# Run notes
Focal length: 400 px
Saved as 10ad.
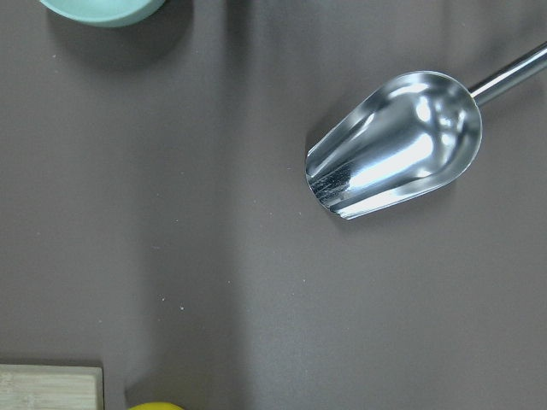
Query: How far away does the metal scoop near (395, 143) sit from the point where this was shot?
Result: 13.3 in.
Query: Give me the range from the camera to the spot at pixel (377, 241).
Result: 14.4 in.
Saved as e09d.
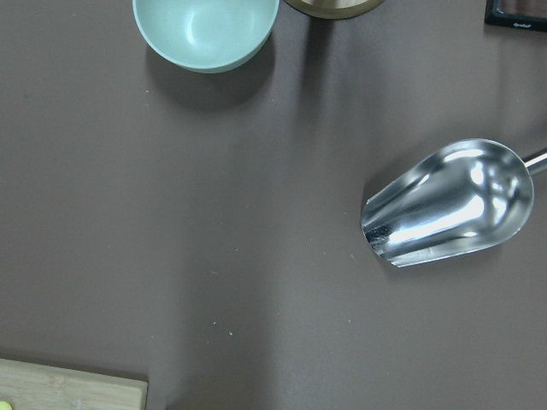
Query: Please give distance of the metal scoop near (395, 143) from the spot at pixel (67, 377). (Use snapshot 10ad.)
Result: 14.3 in.
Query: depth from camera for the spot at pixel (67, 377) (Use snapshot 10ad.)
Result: 14.3 in.
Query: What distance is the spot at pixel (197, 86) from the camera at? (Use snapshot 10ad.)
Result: 14.2 in.
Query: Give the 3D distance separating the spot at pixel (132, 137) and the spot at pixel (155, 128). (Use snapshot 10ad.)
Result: 0.9 in.
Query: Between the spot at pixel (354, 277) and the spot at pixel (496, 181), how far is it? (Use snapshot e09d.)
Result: 6.1 in.
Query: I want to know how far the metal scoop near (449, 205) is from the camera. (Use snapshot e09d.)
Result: 14.3 in.
